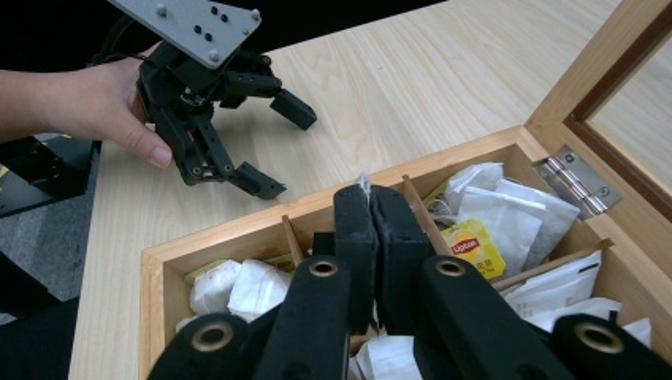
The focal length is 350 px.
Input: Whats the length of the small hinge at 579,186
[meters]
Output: 0.036 m
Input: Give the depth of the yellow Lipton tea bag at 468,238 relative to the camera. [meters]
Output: 0.178 m
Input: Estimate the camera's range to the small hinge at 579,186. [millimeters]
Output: 175 mm
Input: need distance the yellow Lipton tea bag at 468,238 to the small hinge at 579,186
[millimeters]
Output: 62 mm
